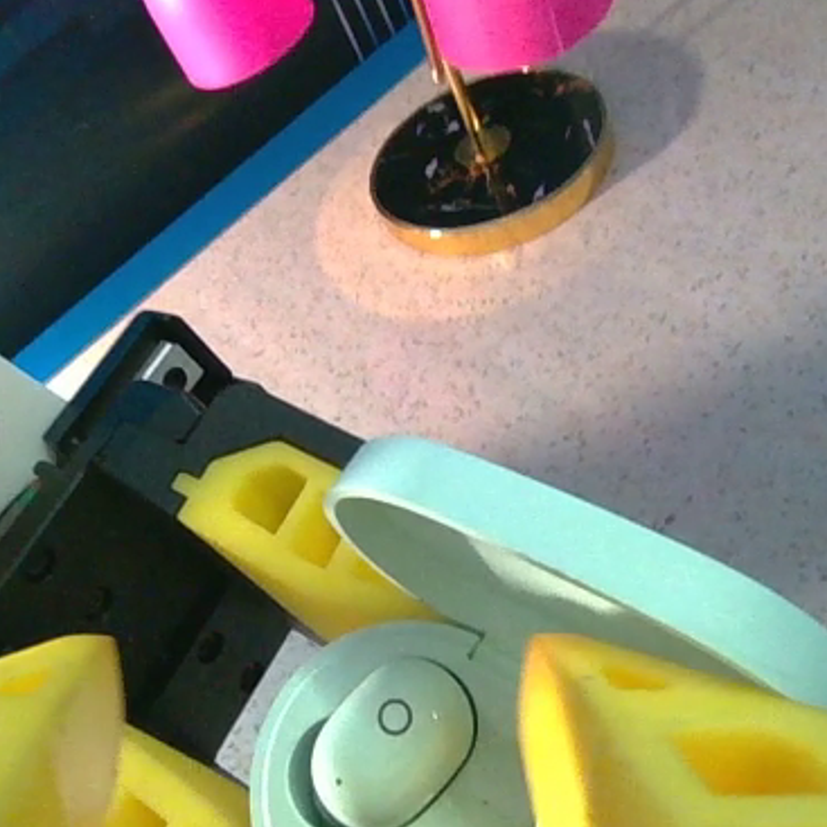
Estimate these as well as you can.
To get the white earbud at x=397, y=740 onto the lid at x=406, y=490, is the required image direction down or up? up
Is the white earbud more than 34 millimetres in width? Answer yes or no. no
